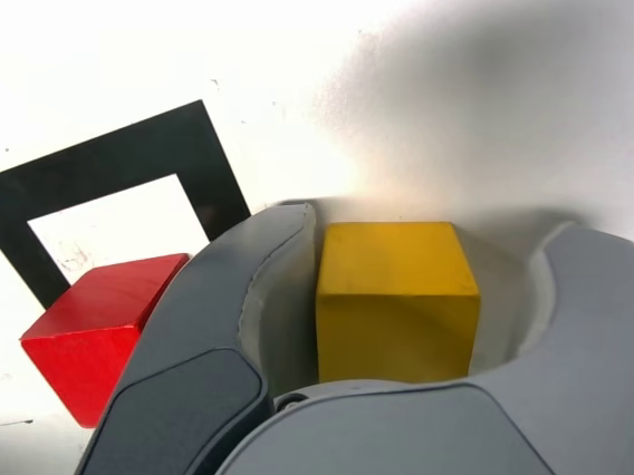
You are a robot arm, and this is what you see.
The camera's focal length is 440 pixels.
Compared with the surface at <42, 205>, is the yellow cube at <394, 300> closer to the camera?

Yes

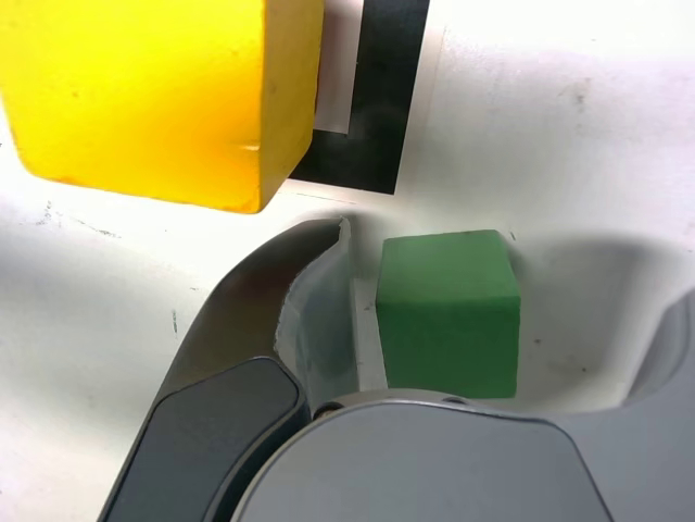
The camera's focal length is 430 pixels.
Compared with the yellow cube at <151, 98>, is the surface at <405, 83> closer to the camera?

No

